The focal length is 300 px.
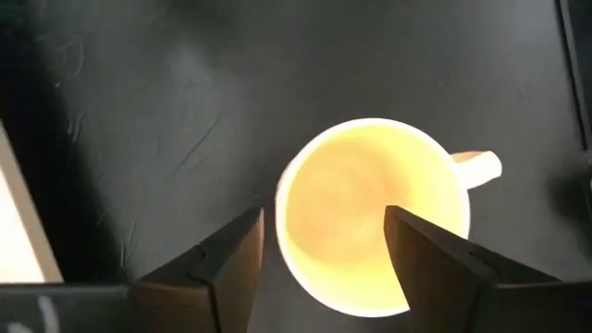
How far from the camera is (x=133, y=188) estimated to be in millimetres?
206

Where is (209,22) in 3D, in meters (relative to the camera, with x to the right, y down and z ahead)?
(-0.065, -0.107, 0.217)

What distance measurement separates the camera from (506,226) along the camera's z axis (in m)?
0.237

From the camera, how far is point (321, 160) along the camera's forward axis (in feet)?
0.712

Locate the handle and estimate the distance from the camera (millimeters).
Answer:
[479, 169], 151 millimeters

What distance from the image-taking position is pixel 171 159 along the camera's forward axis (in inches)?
8.26

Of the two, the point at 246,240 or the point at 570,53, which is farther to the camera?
the point at 570,53

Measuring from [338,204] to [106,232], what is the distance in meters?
0.162

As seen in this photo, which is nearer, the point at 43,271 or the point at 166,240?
the point at 43,271

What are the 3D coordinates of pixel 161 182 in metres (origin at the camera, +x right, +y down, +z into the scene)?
(-0.096, 0.009, 0.209)

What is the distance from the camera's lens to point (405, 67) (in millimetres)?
233

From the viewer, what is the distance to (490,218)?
23.6 cm

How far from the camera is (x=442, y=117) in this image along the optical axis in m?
0.235

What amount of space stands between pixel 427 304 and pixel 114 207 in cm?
20.5

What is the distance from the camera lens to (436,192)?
0.148 metres

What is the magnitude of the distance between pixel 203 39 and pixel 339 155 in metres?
0.130

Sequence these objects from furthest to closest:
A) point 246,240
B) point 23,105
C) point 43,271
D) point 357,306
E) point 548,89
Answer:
1. point 548,89
2. point 23,105
3. point 43,271
4. point 357,306
5. point 246,240

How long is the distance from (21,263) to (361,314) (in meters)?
0.177
